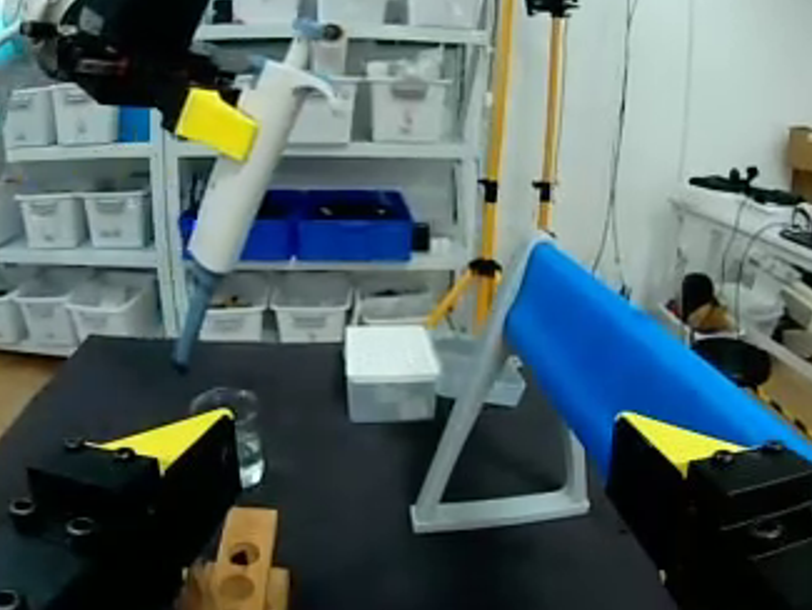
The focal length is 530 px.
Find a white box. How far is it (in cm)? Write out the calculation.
Position in the image: (393, 363)
Edge pixels: (348, 375), (438, 375)
Apparent span = 438 - 348 = 90 px
Actual span ≈ 10.0 cm
Depth = focal length * actual span / apparent span = 530 * 10.0 / 90 = 58.9 cm
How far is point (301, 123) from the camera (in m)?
1.712
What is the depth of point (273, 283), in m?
2.172
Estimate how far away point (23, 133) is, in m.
1.608
